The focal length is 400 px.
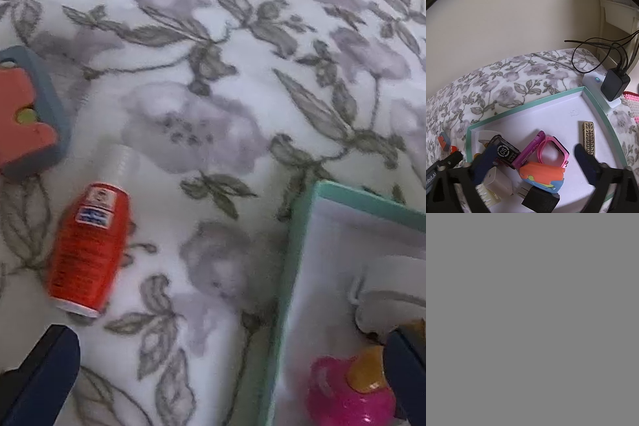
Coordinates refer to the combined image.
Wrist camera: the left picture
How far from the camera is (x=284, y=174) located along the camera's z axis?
0.677 feet

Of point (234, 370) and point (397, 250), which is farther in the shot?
point (397, 250)

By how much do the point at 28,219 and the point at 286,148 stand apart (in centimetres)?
13.7

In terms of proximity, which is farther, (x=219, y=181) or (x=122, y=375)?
(x=219, y=181)

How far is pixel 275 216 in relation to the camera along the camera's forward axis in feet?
0.64

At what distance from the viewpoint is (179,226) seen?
0.18m

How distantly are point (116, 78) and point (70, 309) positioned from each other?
0.12 m

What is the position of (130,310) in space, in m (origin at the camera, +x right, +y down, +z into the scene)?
(-0.036, 0.041, 0.164)

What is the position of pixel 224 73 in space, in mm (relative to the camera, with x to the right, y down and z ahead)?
(7, -81, 221)

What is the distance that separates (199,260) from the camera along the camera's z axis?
0.18 meters

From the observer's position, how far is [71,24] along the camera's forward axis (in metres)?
0.21

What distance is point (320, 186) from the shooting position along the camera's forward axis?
0.575 feet

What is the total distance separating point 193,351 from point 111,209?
0.227 feet

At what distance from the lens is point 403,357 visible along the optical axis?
0.09 metres

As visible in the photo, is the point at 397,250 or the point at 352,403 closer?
the point at 352,403

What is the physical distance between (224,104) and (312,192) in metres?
0.08

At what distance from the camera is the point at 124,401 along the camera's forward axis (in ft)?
0.49
